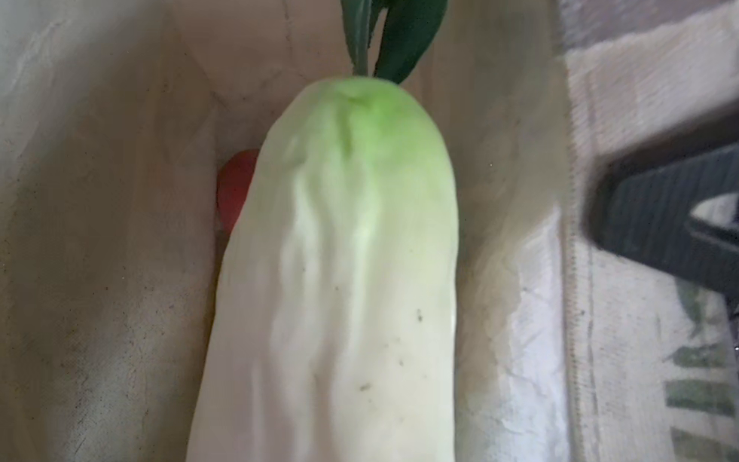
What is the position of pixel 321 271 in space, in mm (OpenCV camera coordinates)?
(-8, 6, 84)

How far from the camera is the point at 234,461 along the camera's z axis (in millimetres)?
76

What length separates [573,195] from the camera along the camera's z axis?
0.320 ft

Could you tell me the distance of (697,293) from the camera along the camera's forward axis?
105mm

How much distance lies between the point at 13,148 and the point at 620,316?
0.509 feet

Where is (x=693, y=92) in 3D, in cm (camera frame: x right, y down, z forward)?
(5.3, -2.1, 9.1)

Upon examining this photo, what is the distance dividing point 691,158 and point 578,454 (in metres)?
0.06

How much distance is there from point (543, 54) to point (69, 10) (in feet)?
0.42

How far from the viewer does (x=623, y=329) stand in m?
0.10

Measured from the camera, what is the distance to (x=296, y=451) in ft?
0.24

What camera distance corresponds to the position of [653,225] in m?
0.10

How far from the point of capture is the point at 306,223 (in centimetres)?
8.7

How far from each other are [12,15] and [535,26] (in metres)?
0.13

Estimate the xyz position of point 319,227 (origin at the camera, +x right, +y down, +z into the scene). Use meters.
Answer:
(-0.009, 0.000, 0.086)

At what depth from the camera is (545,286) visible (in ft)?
0.34

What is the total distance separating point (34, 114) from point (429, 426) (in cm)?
13.4

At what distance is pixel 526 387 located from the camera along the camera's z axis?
105 millimetres
